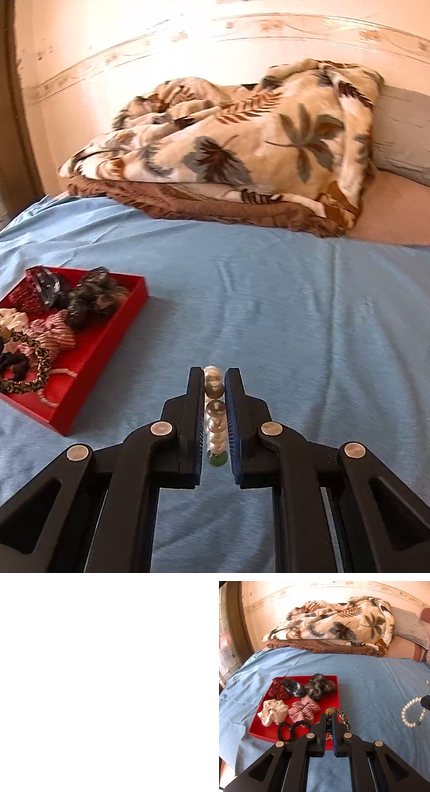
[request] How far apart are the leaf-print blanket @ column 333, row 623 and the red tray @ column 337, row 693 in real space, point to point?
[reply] Roughly 0.395 m.
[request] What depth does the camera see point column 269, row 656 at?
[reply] Roughly 0.557 m.
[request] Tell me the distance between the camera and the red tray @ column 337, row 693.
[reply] Roughly 0.284 m.
